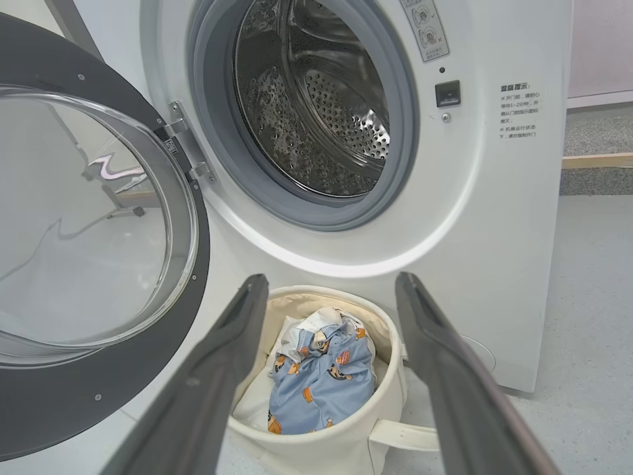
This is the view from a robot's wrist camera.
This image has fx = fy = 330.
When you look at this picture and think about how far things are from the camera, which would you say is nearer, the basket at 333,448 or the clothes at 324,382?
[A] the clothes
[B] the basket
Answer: [B]
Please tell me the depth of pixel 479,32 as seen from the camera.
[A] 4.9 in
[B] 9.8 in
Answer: [B]
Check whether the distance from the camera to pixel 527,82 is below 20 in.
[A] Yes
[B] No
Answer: [A]
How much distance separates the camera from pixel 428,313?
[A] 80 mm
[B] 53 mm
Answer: [A]
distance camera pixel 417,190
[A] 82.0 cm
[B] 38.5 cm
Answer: [B]
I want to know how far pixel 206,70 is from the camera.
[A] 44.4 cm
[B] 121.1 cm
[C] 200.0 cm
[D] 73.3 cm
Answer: [A]
